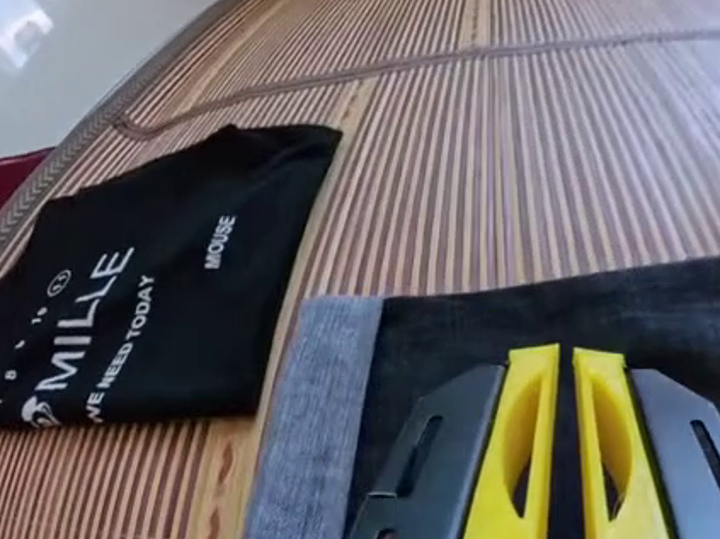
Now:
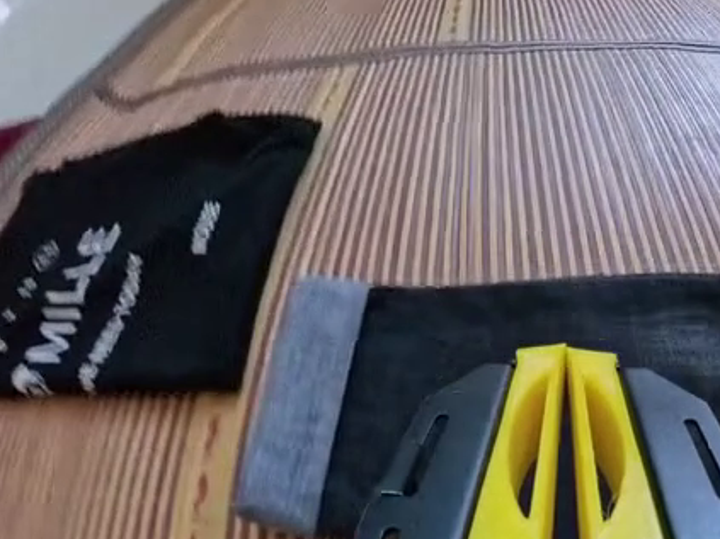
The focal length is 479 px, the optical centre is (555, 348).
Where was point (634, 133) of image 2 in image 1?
[675, 118]
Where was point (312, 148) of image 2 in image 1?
[332, 157]
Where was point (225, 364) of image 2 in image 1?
[240, 384]
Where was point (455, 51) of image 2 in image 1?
[477, 56]
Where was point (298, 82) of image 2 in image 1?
[317, 97]
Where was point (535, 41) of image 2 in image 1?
[559, 41]
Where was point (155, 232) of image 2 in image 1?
[170, 251]
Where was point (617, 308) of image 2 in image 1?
[676, 296]
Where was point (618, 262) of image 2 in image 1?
[677, 249]
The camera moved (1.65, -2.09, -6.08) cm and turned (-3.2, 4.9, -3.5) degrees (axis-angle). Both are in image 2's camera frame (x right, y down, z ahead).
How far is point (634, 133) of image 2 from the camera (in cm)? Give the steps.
Match in image 1: (675, 118)
Lens distortion: too large to triangulate
Estimated depth ~ 61.2 cm
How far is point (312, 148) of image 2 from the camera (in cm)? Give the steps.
Match in image 1: (332, 157)
Lens distortion: too large to triangulate
Estimated depth ~ 57.3 cm
